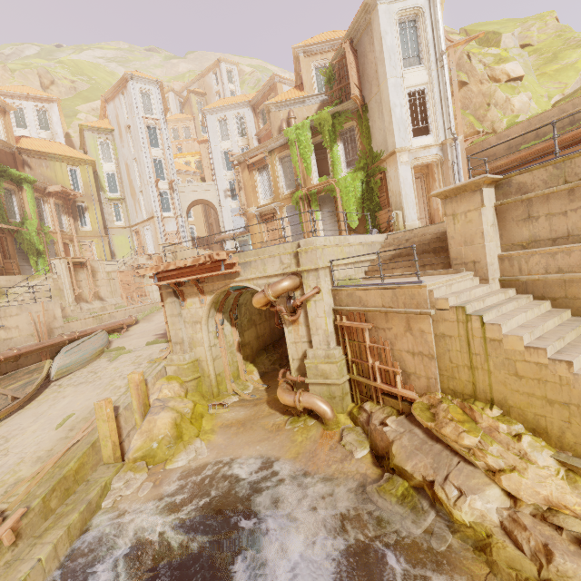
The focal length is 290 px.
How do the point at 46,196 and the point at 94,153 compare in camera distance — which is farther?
the point at 94,153

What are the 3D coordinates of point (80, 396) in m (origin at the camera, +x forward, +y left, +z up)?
(12.09, 8.75, -4.40)

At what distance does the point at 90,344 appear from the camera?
1595 centimetres

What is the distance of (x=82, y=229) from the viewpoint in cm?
3156

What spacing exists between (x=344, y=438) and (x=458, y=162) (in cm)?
1523

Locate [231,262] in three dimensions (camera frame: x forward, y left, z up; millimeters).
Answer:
(11320, 2282, 1079)

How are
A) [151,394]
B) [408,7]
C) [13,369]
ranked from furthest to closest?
[408,7], [13,369], [151,394]

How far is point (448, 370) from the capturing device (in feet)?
23.7

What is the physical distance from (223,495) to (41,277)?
21722 mm

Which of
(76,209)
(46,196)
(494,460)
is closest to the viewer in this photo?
(494,460)

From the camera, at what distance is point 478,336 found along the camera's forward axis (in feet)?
21.3

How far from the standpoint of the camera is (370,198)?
19.0 meters

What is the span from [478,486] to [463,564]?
1377mm

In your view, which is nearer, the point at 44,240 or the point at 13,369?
the point at 13,369

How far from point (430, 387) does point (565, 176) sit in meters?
6.05

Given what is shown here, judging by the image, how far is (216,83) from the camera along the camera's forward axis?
57.0 metres

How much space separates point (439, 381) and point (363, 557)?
4215 mm

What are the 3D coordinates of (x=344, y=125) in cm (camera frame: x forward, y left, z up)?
(1967, -366, 1116)

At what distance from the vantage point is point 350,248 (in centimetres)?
1165

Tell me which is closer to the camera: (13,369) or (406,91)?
(13,369)

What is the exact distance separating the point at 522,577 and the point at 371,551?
2.57 metres

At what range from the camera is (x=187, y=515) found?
793 cm

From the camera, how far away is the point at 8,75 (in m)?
44.8
